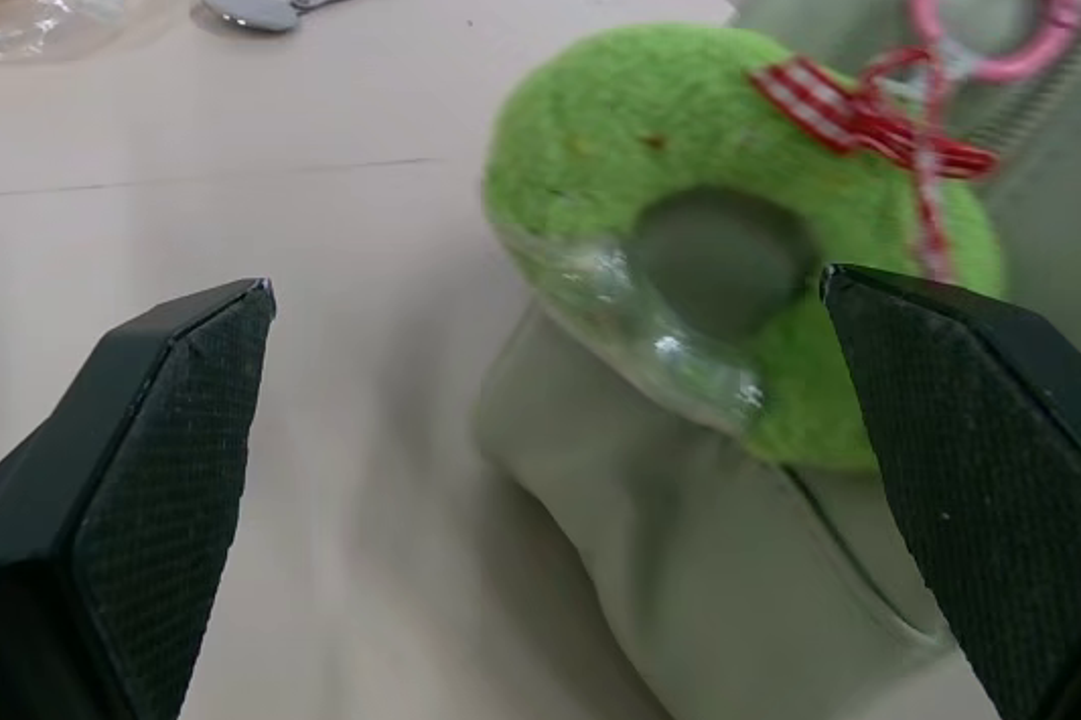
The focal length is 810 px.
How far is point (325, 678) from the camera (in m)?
0.154
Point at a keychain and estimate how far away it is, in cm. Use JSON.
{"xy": [725, 256], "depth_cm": 12.2}
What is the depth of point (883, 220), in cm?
11.2
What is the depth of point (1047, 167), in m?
0.115
